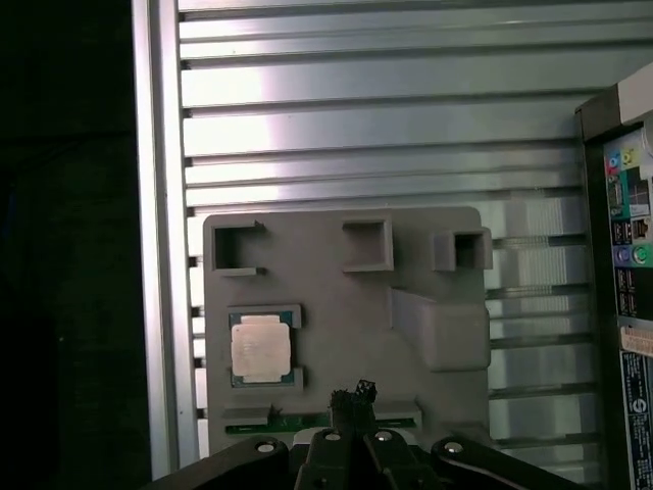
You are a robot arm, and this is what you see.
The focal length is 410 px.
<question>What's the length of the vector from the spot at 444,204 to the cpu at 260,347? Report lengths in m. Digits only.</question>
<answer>0.182</answer>
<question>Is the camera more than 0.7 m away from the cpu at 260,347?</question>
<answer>nope</answer>
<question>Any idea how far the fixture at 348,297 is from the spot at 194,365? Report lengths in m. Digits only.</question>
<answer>0.134</answer>
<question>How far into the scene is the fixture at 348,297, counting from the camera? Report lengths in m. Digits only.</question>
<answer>0.314</answer>
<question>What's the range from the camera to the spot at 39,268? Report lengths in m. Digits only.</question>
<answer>1.156</answer>
